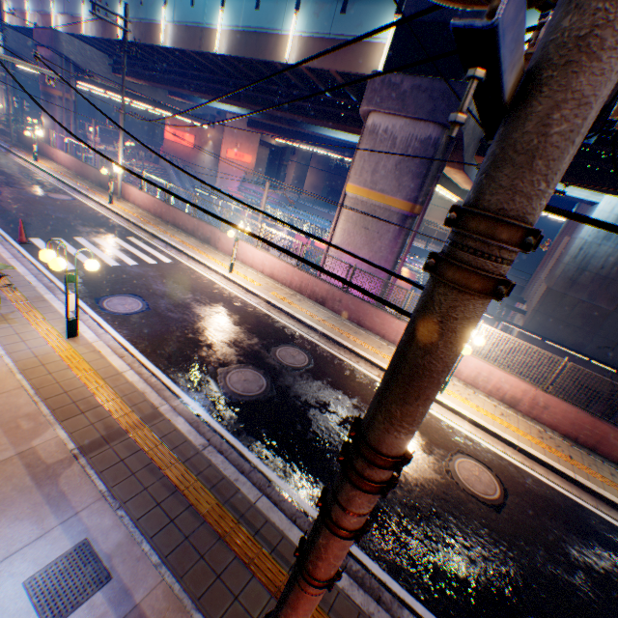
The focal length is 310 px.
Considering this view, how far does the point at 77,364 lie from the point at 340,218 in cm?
1126

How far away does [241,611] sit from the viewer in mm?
3910

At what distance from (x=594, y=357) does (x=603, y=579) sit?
15908mm

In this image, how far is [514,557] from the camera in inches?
230

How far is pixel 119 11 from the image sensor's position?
2066cm

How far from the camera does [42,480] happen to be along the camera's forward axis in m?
4.59

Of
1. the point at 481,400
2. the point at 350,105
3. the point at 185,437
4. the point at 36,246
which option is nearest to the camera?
the point at 185,437

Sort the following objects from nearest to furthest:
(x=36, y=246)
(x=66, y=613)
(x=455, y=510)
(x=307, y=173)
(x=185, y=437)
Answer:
(x=66, y=613), (x=185, y=437), (x=455, y=510), (x=36, y=246), (x=307, y=173)

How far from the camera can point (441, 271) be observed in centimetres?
98

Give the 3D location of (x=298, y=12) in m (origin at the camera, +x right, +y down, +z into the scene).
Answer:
(-0.46, -13.46, 14.01)

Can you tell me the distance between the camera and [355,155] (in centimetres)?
1361

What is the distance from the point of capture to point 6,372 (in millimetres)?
6078

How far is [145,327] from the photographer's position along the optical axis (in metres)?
9.00

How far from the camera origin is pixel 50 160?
25000 mm

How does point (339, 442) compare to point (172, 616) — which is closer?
point (172, 616)

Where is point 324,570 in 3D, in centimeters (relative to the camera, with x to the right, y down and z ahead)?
(8, 131, 154)

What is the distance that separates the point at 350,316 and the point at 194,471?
8.85 m

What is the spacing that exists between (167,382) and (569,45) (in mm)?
8050

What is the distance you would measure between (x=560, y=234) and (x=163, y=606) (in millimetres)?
31047

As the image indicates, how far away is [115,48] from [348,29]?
850 inches

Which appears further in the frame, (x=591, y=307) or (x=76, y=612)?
(x=591, y=307)

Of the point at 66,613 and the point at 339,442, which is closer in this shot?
the point at 66,613

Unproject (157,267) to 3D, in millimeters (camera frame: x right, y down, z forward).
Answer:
(-6335, -1720, 12953)
